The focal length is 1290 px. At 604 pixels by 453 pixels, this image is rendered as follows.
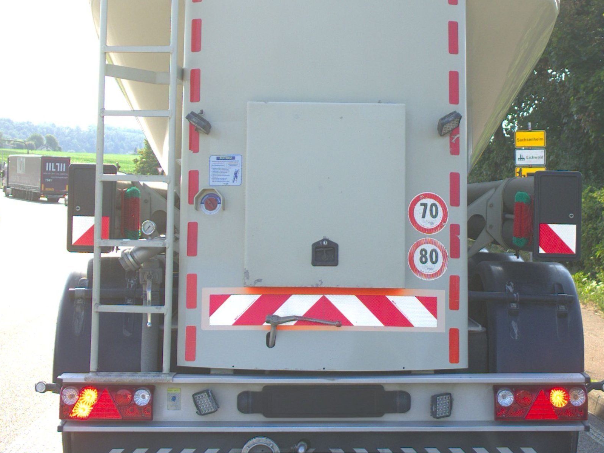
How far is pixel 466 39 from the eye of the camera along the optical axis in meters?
6.09

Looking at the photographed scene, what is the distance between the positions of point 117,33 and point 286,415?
2.17m

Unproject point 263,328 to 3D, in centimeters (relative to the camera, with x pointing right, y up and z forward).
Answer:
(-17, -46, 583)

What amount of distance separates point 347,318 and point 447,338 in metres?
0.50

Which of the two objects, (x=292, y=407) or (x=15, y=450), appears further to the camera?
(x=15, y=450)

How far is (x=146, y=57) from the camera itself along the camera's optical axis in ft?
21.8

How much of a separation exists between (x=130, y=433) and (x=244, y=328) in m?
0.70

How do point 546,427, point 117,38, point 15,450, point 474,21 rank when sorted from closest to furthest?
point 546,427, point 474,21, point 117,38, point 15,450

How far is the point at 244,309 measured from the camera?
19.2 ft

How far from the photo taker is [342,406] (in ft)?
19.5

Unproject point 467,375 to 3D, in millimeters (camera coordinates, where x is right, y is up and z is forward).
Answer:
(769, -685, 6001)

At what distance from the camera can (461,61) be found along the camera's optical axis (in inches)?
239

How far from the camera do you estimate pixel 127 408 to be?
236 inches

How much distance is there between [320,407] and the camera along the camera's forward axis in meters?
5.86

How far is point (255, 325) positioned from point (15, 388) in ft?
17.0

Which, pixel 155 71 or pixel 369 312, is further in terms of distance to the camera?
pixel 155 71

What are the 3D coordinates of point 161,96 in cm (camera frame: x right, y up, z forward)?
(-72, 66, 666)

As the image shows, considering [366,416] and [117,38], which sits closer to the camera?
[366,416]

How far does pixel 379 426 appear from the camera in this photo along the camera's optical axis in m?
5.94

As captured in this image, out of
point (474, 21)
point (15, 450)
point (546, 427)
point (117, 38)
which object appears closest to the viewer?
point (546, 427)

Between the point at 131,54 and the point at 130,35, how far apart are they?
107 mm

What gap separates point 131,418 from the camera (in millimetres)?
5837

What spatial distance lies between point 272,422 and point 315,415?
0.21 m
